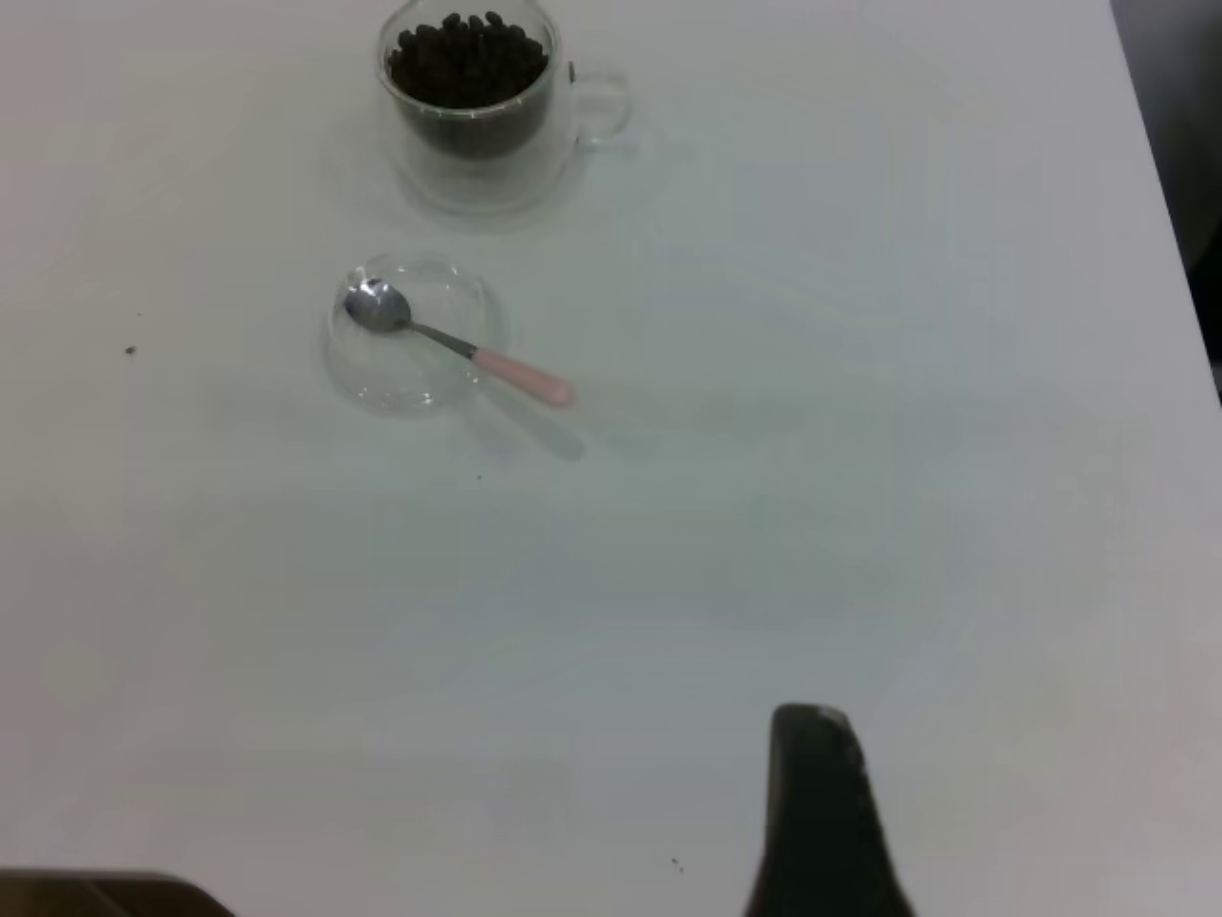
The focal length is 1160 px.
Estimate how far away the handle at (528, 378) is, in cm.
57.5
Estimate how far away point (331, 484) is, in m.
0.52
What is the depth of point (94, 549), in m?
0.51
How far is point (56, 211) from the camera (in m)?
0.59
